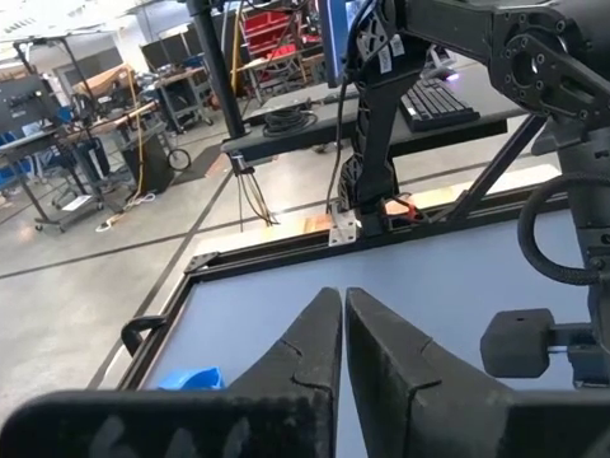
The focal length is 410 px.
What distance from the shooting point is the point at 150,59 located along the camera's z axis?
522.3cm

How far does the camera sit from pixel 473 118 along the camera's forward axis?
39.01 inches

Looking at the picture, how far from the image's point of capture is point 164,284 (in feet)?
8.994

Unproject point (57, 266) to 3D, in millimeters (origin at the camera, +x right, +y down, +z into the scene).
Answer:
(-2159, 328, 3562)

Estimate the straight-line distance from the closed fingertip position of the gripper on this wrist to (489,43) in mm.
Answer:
241

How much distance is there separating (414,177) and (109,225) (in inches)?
116.89

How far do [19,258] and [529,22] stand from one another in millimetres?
4811

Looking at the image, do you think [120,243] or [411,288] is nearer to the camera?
[411,288]

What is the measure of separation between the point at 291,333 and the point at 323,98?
1220 millimetres

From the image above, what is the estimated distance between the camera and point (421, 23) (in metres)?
0.347

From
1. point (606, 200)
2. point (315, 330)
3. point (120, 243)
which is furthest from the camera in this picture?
point (120, 243)

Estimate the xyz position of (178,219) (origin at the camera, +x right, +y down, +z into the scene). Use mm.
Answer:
(-1143, -86, 3716)

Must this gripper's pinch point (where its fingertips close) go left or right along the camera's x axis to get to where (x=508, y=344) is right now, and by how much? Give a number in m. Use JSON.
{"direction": "right", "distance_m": 0.120}

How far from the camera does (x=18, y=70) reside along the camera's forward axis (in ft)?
15.609

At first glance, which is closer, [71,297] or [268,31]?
[71,297]

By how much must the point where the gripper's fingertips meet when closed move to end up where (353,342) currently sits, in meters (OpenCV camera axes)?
(0.000, 0.004, -0.023)

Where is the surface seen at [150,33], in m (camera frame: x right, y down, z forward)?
(-1.955, -2.469, 5.191)

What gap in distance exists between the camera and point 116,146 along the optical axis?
16.275 feet

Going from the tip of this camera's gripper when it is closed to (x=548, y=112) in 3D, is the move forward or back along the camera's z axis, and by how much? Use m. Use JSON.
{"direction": "forward", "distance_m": 0.121}

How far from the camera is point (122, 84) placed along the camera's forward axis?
16.244 ft

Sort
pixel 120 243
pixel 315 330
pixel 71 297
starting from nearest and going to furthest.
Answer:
1. pixel 315 330
2. pixel 71 297
3. pixel 120 243

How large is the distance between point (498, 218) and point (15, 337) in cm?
307.7

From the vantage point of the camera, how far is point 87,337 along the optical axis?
7.970 ft

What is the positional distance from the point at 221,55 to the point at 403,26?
0.800m

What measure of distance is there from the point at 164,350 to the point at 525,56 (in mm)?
612

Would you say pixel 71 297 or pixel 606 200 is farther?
pixel 71 297

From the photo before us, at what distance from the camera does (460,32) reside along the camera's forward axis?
29.9 centimetres
